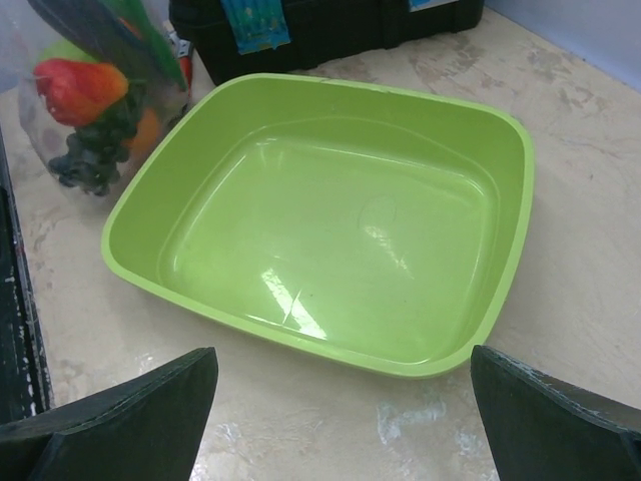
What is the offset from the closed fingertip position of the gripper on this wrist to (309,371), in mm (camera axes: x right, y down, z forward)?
(-16, 76, 233)

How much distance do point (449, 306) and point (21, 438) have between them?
1.178 feet

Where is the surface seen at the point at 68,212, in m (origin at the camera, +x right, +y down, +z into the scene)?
(-0.306, -0.033, 0.547)

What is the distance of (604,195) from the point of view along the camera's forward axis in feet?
1.379

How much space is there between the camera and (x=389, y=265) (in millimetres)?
419

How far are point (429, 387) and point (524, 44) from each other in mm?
485

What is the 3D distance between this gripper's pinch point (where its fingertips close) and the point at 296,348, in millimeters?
167

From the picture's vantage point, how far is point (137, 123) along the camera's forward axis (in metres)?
0.480

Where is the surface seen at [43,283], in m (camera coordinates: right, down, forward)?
(-0.302, 0.047, 0.492)

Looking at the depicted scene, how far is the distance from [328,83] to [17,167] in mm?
451

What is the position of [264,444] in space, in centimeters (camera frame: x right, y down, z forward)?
(-4.5, 16.5, 35.2)

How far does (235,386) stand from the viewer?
0.384 m

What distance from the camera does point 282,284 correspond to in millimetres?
430

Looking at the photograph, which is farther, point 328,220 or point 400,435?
point 328,220

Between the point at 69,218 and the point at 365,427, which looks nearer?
the point at 365,427

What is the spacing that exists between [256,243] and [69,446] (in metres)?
0.395

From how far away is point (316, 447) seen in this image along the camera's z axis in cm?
34.3

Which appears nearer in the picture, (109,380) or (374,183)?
(109,380)

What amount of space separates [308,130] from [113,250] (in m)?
0.253

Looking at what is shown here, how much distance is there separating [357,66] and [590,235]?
1.245 ft

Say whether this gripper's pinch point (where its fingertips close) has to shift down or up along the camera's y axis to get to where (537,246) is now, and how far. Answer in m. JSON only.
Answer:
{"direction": "up", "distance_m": 0.033}

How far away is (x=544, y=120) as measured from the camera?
0.490 metres

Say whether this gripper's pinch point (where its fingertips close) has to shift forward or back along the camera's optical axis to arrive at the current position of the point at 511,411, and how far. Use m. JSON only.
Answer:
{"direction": "back", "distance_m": 0.041}

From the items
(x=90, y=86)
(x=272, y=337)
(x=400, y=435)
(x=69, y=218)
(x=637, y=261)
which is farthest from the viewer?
(x=69, y=218)

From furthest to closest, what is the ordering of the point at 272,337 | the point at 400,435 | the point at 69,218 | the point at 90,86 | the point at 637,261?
the point at 69,218 → the point at 90,86 → the point at 637,261 → the point at 400,435 → the point at 272,337

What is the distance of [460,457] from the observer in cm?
31.8

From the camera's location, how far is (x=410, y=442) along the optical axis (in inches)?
13.04
